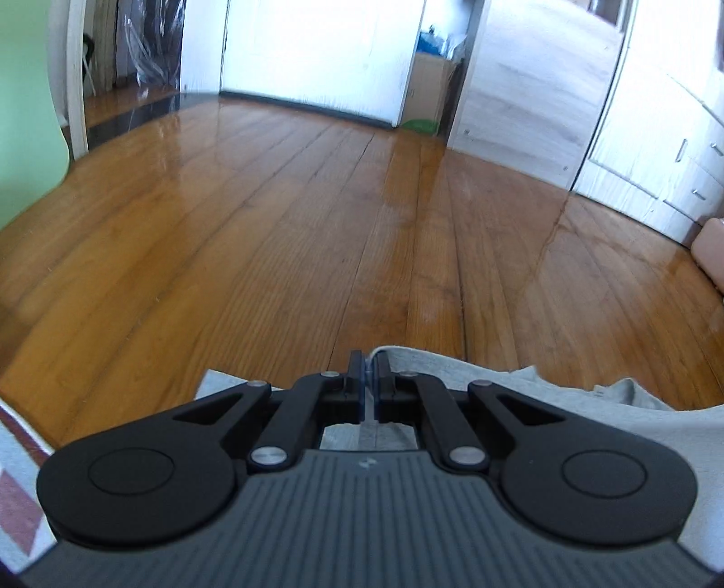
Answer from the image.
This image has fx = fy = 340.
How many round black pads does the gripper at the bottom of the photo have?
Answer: The gripper has two round black pads.
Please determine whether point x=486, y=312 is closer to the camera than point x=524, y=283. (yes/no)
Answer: Yes
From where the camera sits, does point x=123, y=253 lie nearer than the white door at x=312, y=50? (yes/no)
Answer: Yes
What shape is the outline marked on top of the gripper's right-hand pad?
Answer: A circle, seen as an oval.
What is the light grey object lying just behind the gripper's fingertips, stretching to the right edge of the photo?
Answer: It is a piece of light grey fabric, possibly a garment.
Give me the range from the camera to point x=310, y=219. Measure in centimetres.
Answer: Roughly 47.2cm
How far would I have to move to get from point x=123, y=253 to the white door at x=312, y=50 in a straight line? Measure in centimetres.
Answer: Roughly 85.6cm
